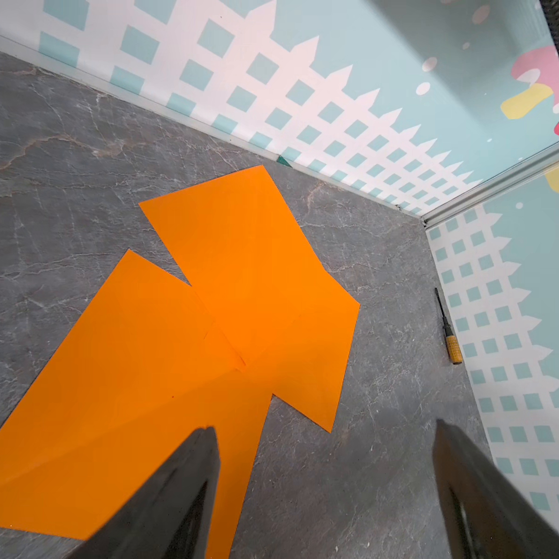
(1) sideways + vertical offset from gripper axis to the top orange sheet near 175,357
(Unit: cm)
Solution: Shift 13.5 cm to the left and 10.9 cm down.
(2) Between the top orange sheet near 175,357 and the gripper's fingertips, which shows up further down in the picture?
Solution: In the picture, the gripper's fingertips appear further down.
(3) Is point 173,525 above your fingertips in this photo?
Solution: No.
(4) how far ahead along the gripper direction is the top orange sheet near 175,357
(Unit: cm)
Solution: 16.1 cm more.
